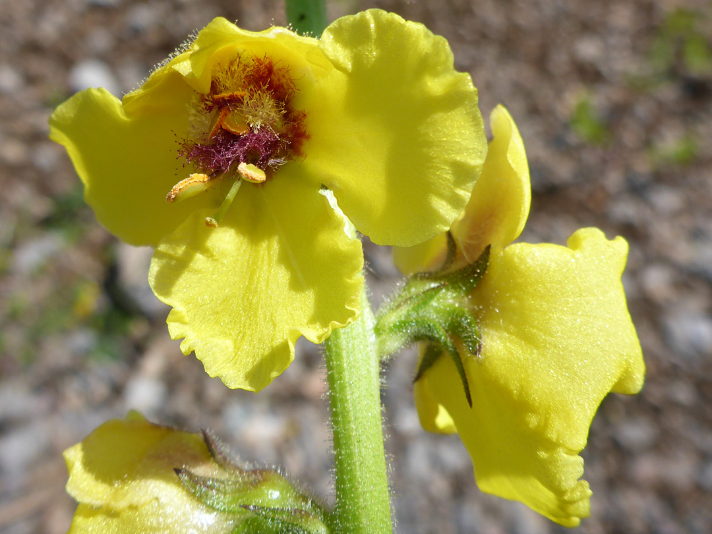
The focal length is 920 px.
Tell me if the yellow flower at (285, 159) is wider than 5 cm. -> no
Please work out how wide the yellow petal lobe at (542, 370) is. I need it in centimeters. -> about 1.5 cm
How far apart are the yellow petal lobe at (542, 370) and the flower center at (240, 127) in real space, point to point in centimeters? -> about 2.8 cm
